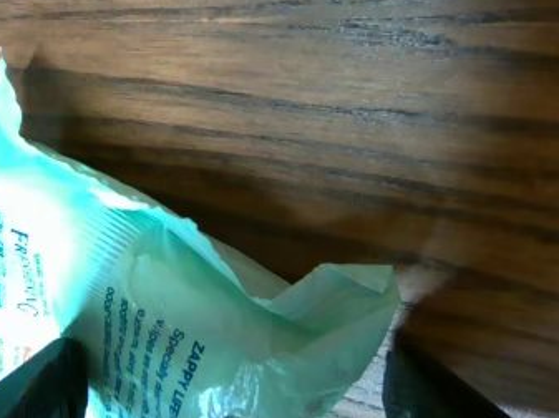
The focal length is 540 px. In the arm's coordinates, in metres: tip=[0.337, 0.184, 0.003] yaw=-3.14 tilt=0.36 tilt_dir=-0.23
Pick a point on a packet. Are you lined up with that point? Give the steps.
Packet: pixel (145, 307)
Spot straight below the gripper: (239, 367)
Offset right in the picture ≈ -0.010 m
Offset up in the picture ≈ 0.018 m
Picture right, in the arm's axes = (cos(yaw), sin(yaw)) = (cos(-3.14), sin(-3.14)) = (-1.000, -0.002)
Picture up, in the arm's axes = (-sin(yaw), cos(yaw)) = (0.002, -1.000)
Move = offset right * picture right + offset up * picture up = -0.010 * (-1.000, -0.002) + 0.018 * (0.002, -1.000) = (0.010, -0.018) m
Target = tip + move = (0.337, 0.184) + (0.010, -0.018) = (0.347, 0.166) m
Length of the move = sqrt(0.010^2 + (-0.018)^2) = 0.021 m
Lined up (within 0.02 m)? 0.021 >= 0.02, so no
